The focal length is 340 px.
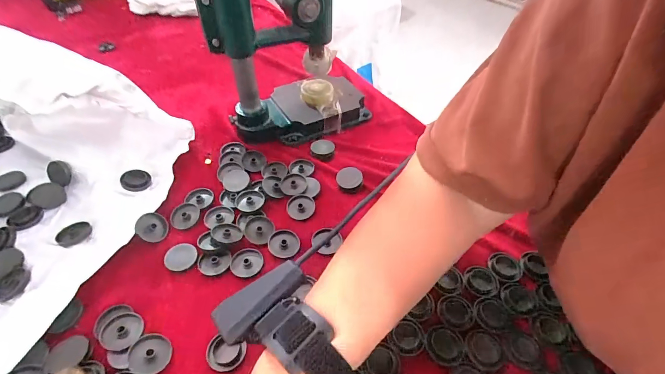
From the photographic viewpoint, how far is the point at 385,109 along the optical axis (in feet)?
1.793

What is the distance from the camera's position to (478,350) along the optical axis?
11.75 inches

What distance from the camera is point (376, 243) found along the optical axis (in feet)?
0.770

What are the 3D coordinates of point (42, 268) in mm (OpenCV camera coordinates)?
(-292, 82, 346)

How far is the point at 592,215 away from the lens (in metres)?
0.204

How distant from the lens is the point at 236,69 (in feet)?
1.420

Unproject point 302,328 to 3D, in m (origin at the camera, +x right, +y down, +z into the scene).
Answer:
(-0.018, 0.086, 0.208)

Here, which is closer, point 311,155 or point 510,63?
point 510,63

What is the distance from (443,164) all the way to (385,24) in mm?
811

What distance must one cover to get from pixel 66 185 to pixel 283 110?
294mm

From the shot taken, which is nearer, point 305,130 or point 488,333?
point 488,333

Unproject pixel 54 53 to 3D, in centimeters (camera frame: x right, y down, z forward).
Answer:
(-33.2, -15.9, 41.0)

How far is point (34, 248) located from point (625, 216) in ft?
1.680

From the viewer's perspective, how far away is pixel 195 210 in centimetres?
40.5

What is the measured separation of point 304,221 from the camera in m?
0.398

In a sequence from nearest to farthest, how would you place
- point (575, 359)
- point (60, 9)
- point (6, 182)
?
point (575, 359) → point (6, 182) → point (60, 9)

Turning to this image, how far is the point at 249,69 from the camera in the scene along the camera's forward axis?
0.436 metres

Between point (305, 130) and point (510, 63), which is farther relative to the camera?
point (305, 130)

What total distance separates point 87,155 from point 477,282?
1.678 ft

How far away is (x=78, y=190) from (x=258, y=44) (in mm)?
286

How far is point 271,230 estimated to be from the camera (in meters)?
0.381

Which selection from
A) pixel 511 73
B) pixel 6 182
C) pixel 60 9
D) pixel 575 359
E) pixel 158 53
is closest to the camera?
pixel 511 73

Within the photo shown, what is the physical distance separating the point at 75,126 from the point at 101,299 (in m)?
0.297
